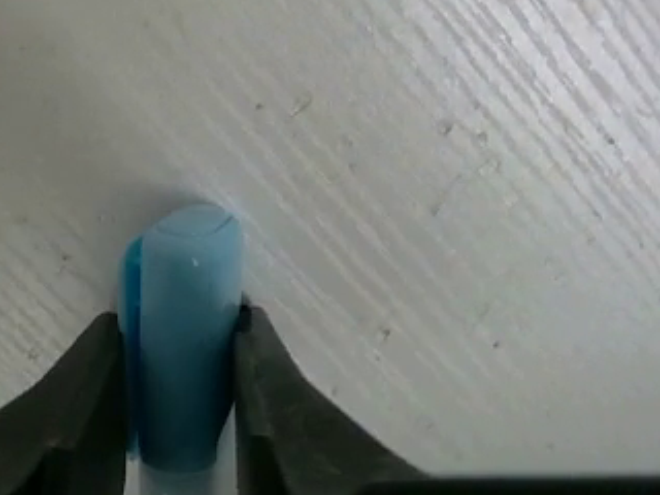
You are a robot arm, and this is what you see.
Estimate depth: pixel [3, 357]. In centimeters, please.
14.4cm
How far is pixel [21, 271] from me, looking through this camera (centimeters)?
14.0cm
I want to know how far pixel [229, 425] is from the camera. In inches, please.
5.5in
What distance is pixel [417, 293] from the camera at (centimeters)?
14.9cm
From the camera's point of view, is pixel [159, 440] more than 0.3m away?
no
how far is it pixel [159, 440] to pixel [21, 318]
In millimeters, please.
35mm
